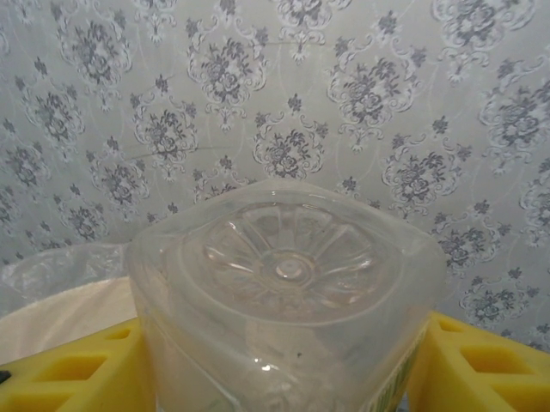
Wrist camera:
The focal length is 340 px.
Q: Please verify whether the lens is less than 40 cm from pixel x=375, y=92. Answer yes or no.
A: yes
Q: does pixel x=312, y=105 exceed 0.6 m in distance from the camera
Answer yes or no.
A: no
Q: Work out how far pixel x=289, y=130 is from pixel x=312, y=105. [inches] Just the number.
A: 1.2
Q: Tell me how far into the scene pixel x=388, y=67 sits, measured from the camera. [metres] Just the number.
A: 0.247
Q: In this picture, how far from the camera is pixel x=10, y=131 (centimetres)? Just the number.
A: 34.4
